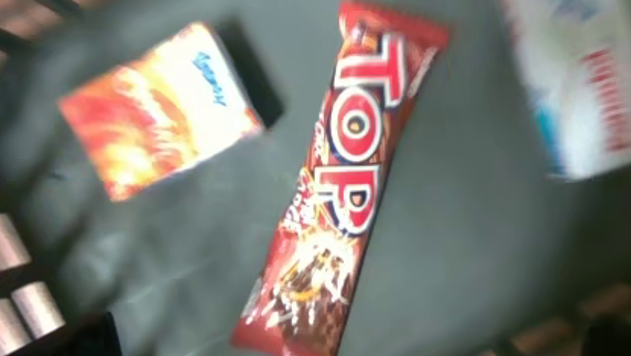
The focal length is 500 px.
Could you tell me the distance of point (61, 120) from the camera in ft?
0.832

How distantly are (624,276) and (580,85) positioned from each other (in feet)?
0.324

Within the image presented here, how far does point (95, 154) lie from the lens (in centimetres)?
22.5

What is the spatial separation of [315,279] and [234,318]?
4.8 cm

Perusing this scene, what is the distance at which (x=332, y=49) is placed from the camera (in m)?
0.252

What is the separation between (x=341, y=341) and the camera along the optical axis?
0.255 meters

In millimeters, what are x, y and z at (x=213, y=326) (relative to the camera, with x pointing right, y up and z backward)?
(-51, -75, -258)

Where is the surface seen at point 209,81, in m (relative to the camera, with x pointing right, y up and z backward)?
(-0.047, 0.043, -0.222)

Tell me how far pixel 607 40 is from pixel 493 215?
0.101m

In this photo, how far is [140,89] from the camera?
0.735ft

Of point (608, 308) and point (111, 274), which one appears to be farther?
point (111, 274)

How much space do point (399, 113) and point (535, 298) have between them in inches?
4.70

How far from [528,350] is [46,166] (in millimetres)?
250

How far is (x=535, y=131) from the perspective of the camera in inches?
9.77

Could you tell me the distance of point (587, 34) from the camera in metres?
0.225

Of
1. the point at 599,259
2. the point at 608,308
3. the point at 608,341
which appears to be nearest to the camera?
the point at 608,341

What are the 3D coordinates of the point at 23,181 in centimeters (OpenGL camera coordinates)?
(-14.4, -0.2, -25.4)

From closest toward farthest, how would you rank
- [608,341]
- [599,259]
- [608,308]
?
[608,341]
[608,308]
[599,259]

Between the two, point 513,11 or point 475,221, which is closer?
point 513,11

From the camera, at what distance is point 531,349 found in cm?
22.2

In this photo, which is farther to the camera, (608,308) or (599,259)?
(599,259)

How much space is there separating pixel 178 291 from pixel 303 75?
12.7 centimetres

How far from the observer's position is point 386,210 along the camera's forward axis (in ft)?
0.829
